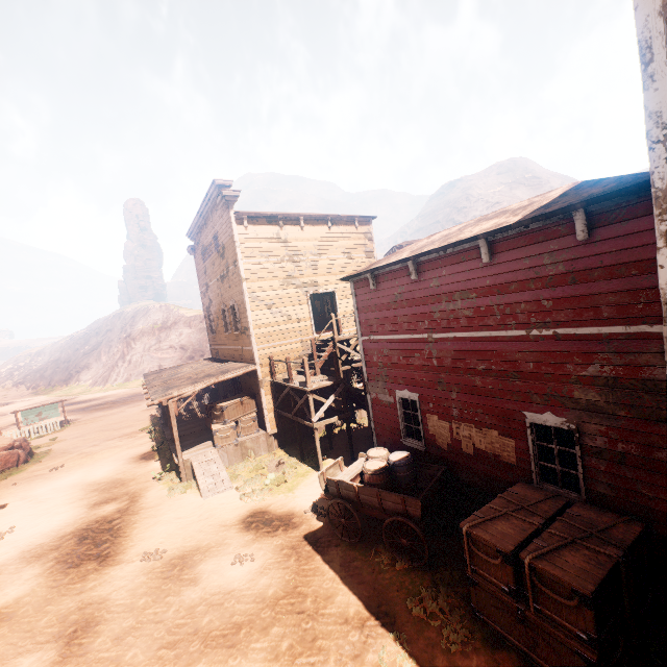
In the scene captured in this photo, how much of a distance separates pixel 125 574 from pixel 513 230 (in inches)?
495

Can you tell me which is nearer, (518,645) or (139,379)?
(518,645)

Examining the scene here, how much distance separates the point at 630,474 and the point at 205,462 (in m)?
13.5

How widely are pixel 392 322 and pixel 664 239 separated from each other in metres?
7.39

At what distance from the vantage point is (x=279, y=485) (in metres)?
12.4

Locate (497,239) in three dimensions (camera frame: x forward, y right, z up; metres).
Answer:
(6.88, 3.38, 1.94)

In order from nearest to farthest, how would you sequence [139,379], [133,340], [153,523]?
[153,523] < [139,379] < [133,340]

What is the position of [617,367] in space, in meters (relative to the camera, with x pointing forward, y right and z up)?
(5.52, 4.70, -0.56)

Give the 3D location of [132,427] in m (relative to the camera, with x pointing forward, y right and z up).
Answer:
(24.45, -14.71, -6.92)

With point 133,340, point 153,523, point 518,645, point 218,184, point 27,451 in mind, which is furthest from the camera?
point 133,340

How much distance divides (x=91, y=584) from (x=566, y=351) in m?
12.5

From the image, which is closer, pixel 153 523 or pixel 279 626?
pixel 279 626

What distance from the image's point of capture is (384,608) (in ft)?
22.0

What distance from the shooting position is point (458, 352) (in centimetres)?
819

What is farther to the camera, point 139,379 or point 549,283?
point 139,379

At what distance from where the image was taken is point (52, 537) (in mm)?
11250

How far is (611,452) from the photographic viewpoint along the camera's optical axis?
579 cm

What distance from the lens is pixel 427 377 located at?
9.15m

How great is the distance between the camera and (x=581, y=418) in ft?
20.0

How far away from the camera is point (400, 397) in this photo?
10.3 m

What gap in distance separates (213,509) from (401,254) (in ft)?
34.4

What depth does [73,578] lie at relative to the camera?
9023 mm

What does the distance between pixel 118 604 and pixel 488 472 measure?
930cm
